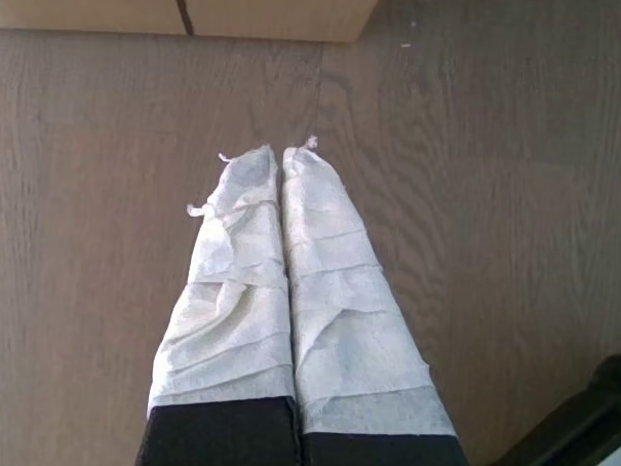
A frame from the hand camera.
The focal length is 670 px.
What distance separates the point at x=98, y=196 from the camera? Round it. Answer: Approximately 0.61 m.
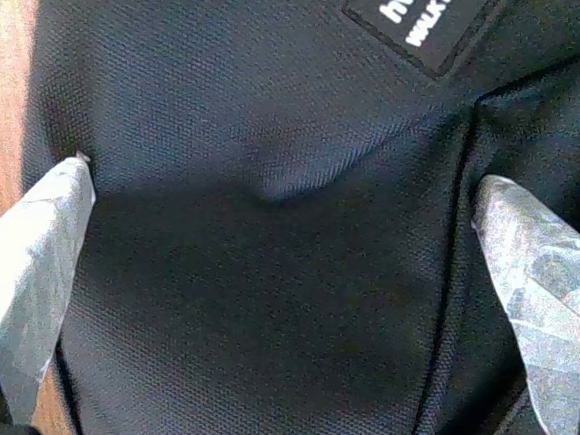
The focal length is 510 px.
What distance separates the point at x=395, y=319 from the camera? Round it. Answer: Approximately 0.12 m.
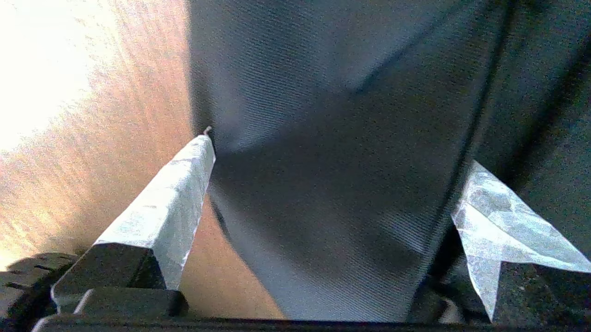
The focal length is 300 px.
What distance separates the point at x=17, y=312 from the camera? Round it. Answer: Approximately 0.27 m.
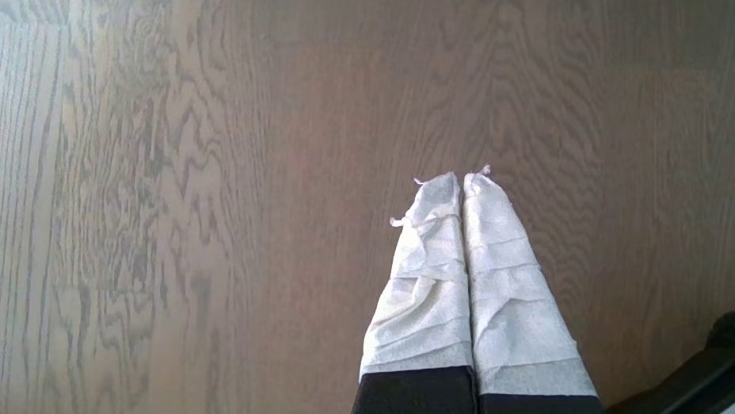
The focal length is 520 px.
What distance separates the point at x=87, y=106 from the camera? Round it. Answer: Approximately 0.64 m.
